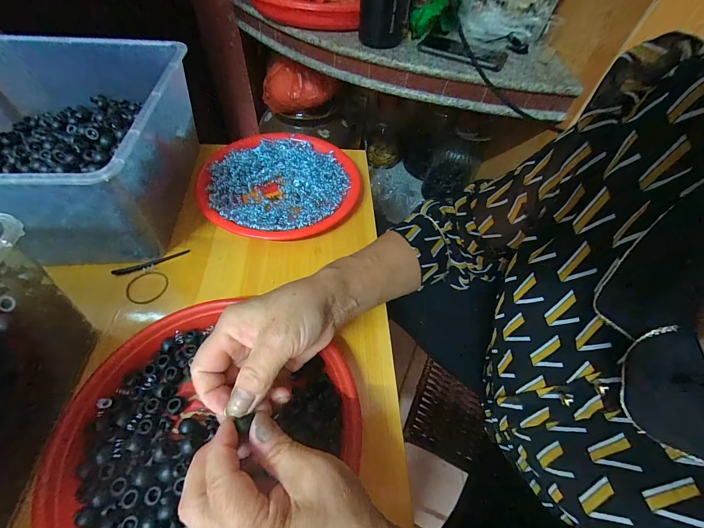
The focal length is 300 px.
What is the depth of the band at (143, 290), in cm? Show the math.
Endpoints: (126, 298), (167, 277)
Actual span ≈ 5.4 cm
Span in the image = sqrt((167 - 126)^2 + (298 - 277)^2) = 46 px
Depth = focal length * actual span / span in the image = 300 * 5.4 / 46 = 35.2 cm
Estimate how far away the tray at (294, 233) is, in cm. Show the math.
Endpoints: (195, 186), (362, 186)
Actual span ≈ 24.5 cm
Span in the image = 362 - 195 = 167 px
Depth = focal length * actual span / span in the image = 300 * 24.5 / 167 = 44.0 cm
